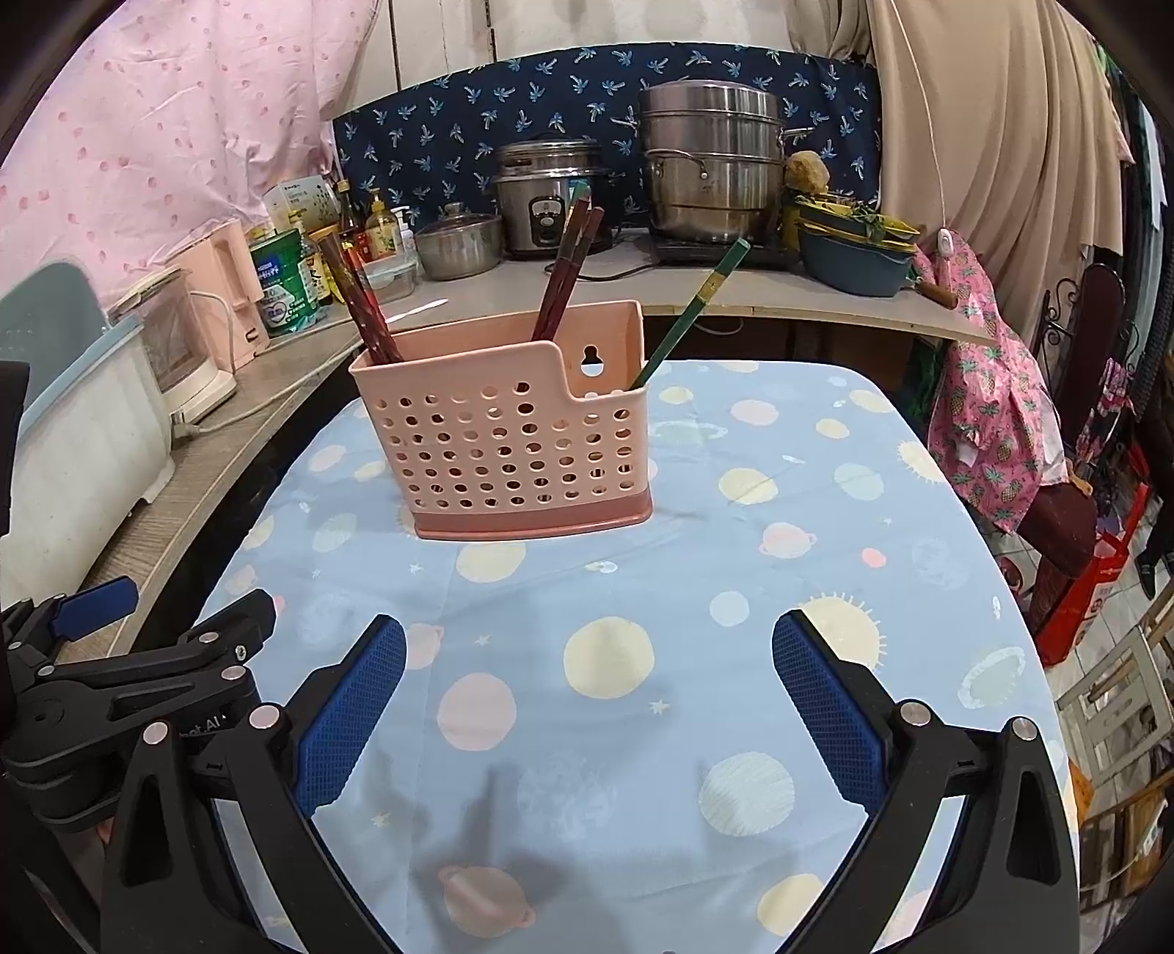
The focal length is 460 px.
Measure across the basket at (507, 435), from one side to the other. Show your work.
Actual size ~ 16.0 cm
Edges: (492, 315), (520, 538)
Size in pixels = sqrt((520 - 492)**2 + (538 - 315)**2) = 225 px
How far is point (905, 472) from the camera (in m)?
0.338
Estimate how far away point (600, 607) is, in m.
0.278
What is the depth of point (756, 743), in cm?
20.1
